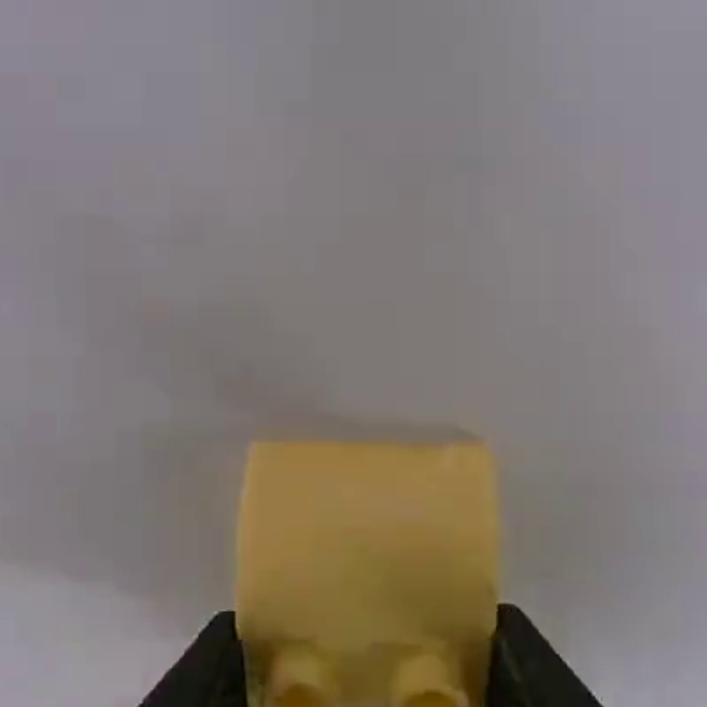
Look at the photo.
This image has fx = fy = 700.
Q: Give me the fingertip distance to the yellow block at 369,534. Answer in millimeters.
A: 22 mm
